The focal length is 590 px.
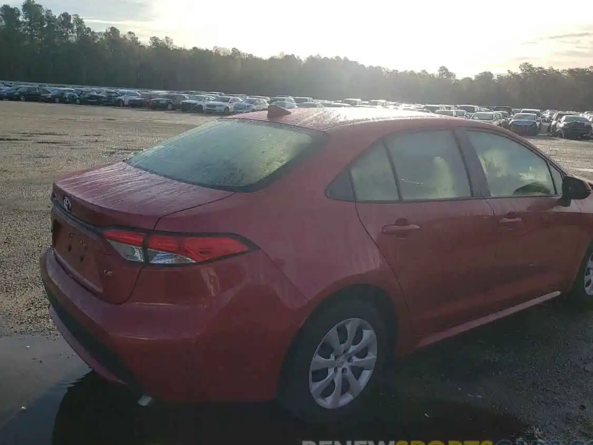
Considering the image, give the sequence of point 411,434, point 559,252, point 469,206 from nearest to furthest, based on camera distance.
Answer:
point 411,434 < point 469,206 < point 559,252

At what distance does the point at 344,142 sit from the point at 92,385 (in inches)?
84.4

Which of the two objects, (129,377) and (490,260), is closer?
(129,377)

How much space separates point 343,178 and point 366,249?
0.42m

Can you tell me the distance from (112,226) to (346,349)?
143cm

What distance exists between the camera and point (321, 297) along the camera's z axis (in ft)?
9.87

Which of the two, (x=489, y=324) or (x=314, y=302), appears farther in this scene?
(x=489, y=324)

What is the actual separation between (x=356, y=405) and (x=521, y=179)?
217 centimetres

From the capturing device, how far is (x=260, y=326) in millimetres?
2874

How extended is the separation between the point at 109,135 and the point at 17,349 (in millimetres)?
18245

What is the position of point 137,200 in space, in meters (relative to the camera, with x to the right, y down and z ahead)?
(-0.81, -0.11, 3.00)

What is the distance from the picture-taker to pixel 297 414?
3167mm

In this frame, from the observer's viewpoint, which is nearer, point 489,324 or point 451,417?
point 451,417

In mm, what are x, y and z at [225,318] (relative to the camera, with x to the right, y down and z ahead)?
(-334, 453, 2782)

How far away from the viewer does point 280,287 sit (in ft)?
9.48

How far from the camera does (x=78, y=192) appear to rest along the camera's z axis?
3.29 m

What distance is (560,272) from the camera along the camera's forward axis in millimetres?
4770

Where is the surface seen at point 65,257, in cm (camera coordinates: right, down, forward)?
(-130, 20, 334)

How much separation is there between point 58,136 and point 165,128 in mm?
7564

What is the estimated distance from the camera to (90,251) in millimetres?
3025

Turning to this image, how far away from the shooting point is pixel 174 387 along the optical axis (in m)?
2.81

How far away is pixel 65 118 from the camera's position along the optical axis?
101ft

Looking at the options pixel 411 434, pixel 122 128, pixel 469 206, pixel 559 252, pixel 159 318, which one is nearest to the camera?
pixel 159 318
